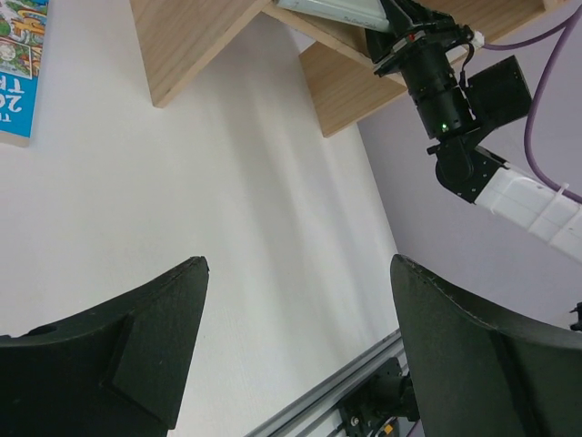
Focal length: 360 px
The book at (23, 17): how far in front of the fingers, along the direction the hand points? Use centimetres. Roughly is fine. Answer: 30
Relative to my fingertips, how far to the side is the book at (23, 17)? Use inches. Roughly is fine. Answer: 11 left
